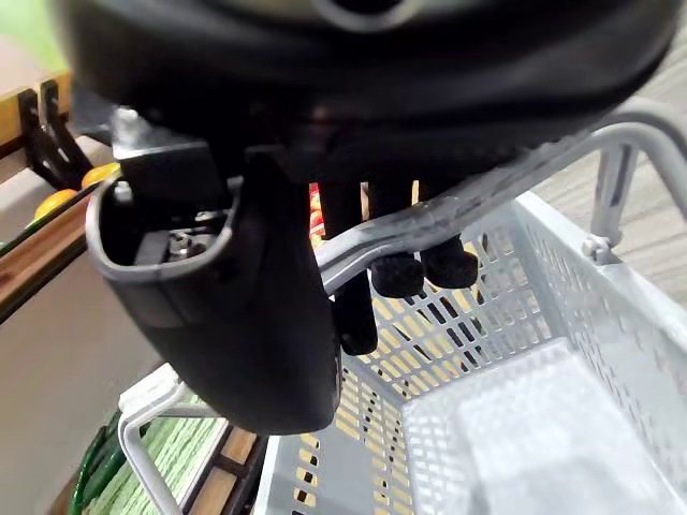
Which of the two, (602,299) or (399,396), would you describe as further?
(399,396)

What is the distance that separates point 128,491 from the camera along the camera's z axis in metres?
0.52

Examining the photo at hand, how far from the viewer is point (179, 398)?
15.9cm

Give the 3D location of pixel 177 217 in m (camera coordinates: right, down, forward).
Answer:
(-0.031, -0.008, 0.058)

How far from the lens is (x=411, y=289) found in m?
0.11

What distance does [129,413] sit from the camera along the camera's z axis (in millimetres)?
166

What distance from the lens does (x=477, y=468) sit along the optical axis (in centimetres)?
32.5

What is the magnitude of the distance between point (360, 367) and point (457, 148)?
12.82 inches

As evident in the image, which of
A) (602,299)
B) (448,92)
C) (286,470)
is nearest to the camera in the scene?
(448,92)

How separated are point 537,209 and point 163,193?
0.779ft

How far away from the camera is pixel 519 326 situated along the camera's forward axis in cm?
32.4

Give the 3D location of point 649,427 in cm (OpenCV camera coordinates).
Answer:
(19.3, 10.8, 20.6)

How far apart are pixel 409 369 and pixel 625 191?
0.30 metres

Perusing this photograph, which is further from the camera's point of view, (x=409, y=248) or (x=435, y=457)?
(x=435, y=457)

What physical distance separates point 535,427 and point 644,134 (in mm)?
330

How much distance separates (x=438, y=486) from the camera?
1.080ft

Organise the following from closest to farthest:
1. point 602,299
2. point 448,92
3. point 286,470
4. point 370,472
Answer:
point 448,92 < point 602,299 < point 286,470 < point 370,472

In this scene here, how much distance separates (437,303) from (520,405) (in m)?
0.15

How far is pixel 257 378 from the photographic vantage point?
0.07 meters

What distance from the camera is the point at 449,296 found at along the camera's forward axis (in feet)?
1.01

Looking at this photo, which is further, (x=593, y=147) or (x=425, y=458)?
(x=425, y=458)

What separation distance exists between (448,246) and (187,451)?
0.57 m

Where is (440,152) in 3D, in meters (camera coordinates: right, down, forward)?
(0.017, -0.020, 0.061)
